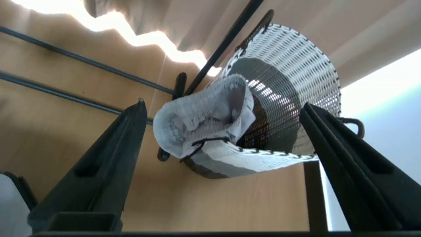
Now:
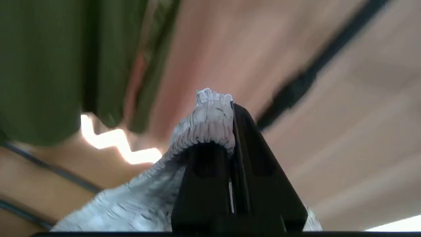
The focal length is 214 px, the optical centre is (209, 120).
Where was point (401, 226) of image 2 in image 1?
[390, 66]
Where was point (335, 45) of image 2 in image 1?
out of view
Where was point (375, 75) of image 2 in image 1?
out of view
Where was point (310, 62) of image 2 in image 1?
out of view
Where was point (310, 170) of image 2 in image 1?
[326, 17]
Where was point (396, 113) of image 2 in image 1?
out of view
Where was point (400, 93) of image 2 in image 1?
out of view
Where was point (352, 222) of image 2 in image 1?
[349, 71]
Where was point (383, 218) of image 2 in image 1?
[378, 61]
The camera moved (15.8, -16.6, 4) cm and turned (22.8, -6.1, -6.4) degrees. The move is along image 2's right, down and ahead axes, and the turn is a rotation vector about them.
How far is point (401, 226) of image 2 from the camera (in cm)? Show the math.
Same point in image 1: (390, 66)
Lens distortion: small
Corrected for the turn = (390, 66) rotated by (-22.8, 6.1, 6.4) degrees = (433, 175)
Parallax in y = 175 − 226 = -51 px
Pixels from centre = 175 − 120 = 55 px
Depth = (focal length × move down − pixels from centre × move ahead) / parallax = (214 × (-16.6) − 55 × 4) / (-51) = (-3552.4 − 220) / (-51) = -3772.4 / (-51) = 74.0 cm
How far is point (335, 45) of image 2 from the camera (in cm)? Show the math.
Same point in image 1: out of view, so can't triangulate
Estimated depth ≈ 44.0 cm
